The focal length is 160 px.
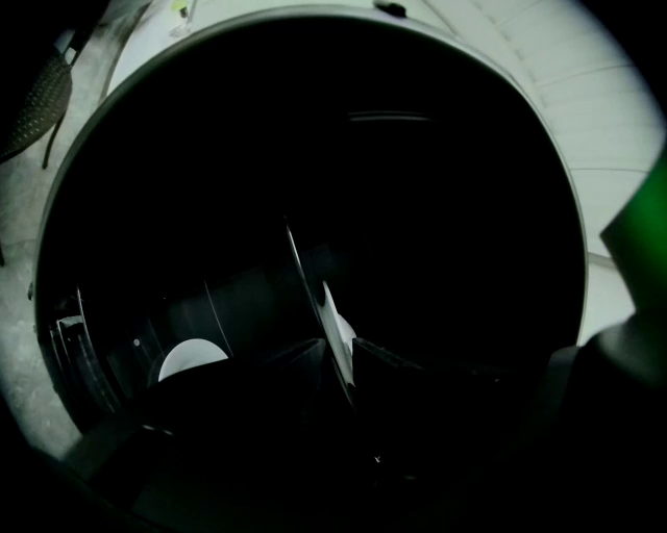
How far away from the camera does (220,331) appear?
25.1cm

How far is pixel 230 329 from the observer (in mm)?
254

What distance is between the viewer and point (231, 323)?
10.03 inches

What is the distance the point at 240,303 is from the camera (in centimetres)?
25.5

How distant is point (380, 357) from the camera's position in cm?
7.1

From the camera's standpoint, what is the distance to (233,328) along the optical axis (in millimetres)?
255

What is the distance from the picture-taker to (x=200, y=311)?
0.245 m

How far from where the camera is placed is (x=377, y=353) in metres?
0.075

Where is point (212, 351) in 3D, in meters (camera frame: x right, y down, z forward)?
(-0.190, 0.133, 0.184)

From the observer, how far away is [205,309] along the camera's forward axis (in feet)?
0.811
